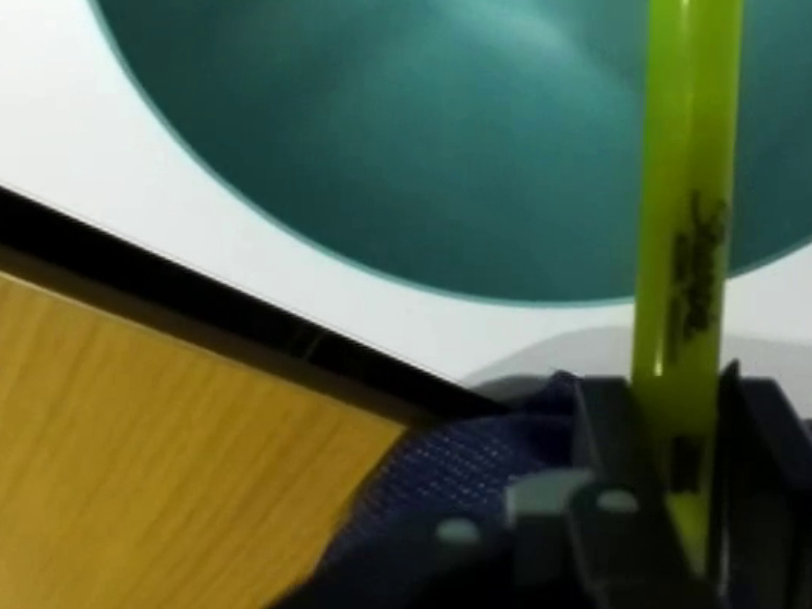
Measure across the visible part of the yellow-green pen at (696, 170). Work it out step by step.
Actual size ~ 1.1 cm
Edges: (643, 168), (732, 172)
Size in the image = sqrt((732 - 643)**2 + (172 - 168)**2) = 89 px
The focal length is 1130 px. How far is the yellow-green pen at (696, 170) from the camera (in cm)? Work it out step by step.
Depth = focal length * actual size / size in the image = 1130 * 1.1 / 89 = 14.0 cm
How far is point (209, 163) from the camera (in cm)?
22.4
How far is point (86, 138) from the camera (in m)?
0.312
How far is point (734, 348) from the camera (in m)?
0.361
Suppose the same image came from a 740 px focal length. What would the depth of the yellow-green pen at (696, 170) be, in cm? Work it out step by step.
Depth = focal length * actual size / size in the image = 740 * 1.1 / 89 = 9.1 cm
